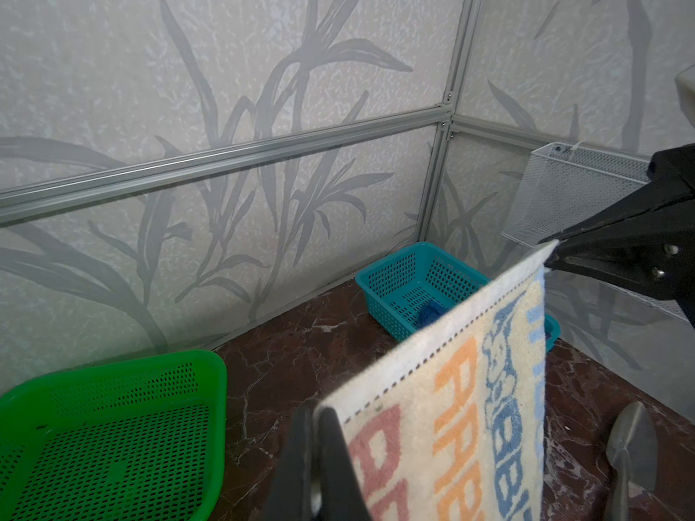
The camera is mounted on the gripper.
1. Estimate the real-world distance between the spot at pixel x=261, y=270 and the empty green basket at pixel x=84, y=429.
42.2 cm
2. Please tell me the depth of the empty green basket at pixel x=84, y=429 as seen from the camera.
48.4 cm
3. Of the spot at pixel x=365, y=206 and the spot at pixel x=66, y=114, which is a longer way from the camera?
The spot at pixel x=365, y=206
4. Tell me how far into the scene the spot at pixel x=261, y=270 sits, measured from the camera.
67.8 cm
